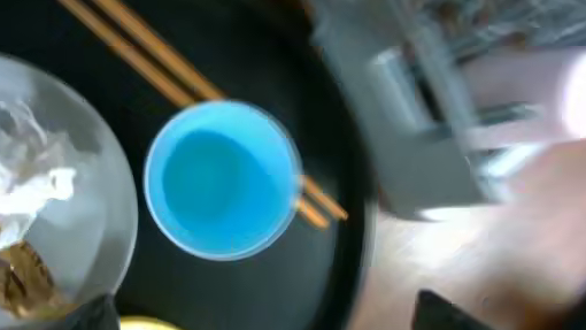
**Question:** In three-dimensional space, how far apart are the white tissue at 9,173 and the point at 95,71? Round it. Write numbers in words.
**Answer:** nine centimetres

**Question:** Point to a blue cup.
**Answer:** 223,177

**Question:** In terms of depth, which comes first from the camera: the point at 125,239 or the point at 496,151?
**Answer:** the point at 125,239

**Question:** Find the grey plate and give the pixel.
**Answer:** 97,123

